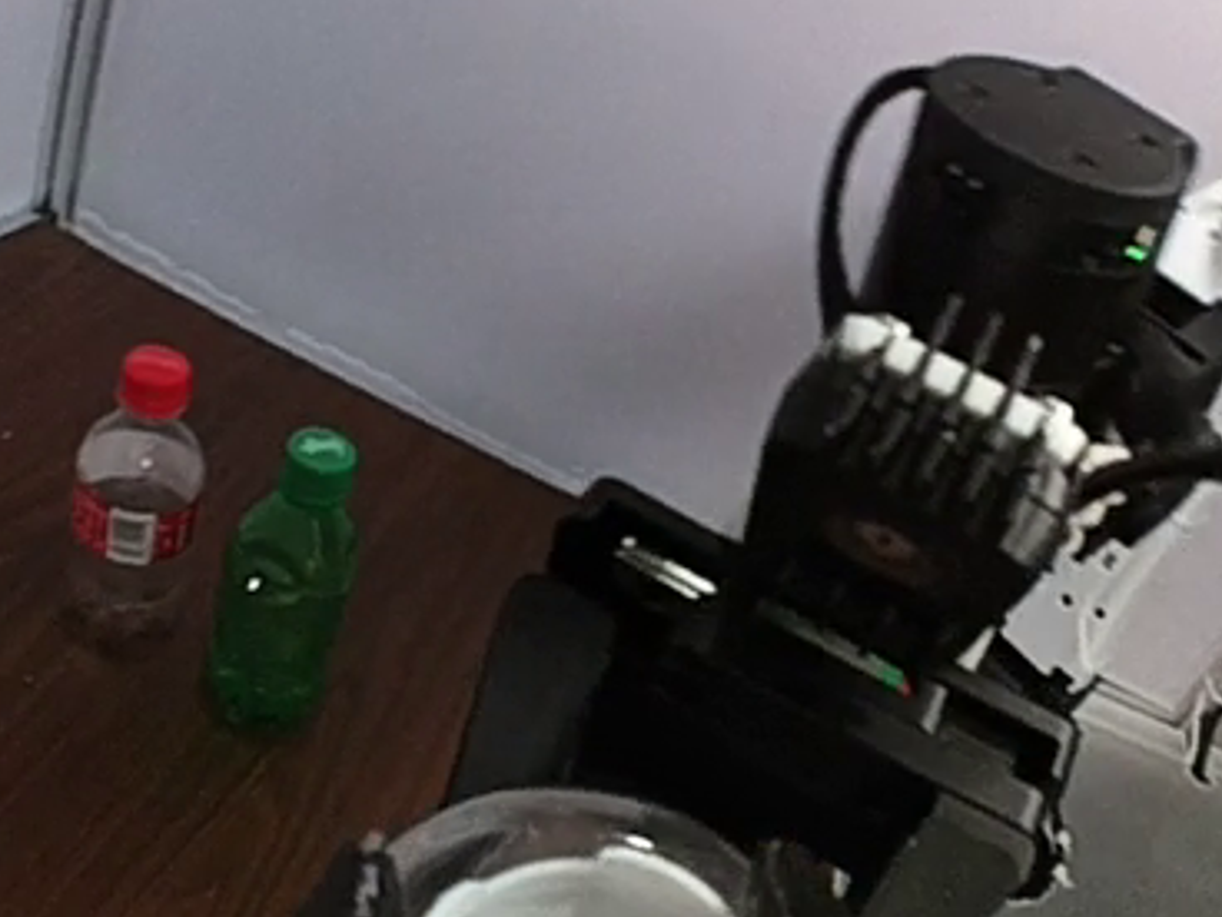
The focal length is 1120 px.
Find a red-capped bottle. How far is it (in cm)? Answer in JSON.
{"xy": [144, 466], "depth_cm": 47.3}
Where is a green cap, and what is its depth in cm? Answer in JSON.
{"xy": [320, 453], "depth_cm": 44.9}
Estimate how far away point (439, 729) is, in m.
0.55
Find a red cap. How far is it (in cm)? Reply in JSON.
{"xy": [157, 370], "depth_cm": 45.7}
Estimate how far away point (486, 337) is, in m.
0.81
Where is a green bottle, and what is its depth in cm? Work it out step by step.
Pixel: (290, 553)
Edges: (228, 564), (347, 593)
Span in pixels = sqrt((347 - 228)^2 + (593 - 564)^2) = 122 px
Physical span: about 5.4 cm
Distance from the camera = focal length * physical span / span in pixels = 1120 * 5.4 / 122 = 49.6 cm
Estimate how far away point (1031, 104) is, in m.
0.20
